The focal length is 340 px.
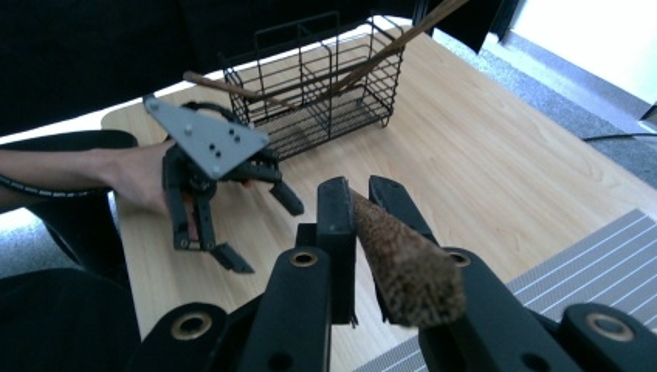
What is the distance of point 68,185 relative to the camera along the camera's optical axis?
0.332 m

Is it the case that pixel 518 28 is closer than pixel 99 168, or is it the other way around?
pixel 99 168

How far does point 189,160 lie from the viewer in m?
0.289

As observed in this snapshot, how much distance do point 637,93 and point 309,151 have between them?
5.305 ft

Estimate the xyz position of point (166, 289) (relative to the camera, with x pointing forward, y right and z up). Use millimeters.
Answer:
(346, -166, -107)

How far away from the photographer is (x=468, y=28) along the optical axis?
4.602ft

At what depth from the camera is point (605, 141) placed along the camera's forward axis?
134.0 centimetres

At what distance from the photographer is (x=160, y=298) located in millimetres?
340

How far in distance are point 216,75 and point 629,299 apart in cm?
135.4

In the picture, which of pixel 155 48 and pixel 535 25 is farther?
pixel 535 25

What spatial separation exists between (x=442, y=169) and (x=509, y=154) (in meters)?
0.101

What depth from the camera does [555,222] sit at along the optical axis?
39.0 cm

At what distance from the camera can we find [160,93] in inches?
49.02

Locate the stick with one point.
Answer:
[403,264]

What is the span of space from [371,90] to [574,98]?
1466 millimetres

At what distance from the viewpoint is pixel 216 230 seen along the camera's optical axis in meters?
0.390

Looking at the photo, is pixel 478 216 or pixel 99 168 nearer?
pixel 99 168

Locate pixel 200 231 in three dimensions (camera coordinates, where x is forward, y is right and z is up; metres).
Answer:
(0.298, -0.113, -0.041)
